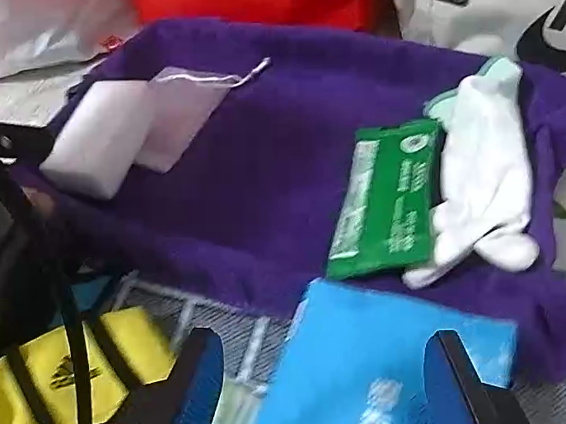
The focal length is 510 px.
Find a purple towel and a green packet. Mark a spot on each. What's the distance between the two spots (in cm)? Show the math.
Purple towel: at (238, 222), depth ≈ 29.7 cm
Green packet: at (385, 230), depth ≈ 26.3 cm
Offset in the image plane ≈ 8.2 cm
Depth offset = 29.7 - 26.3 = 3.4 cm
Distance = √(offset in the image plane² + depth offset²) = √(8.2² + 3.4²) = 8.9 cm
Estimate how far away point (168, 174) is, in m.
0.328
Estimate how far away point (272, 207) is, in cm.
30.2
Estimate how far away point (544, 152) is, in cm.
27.0
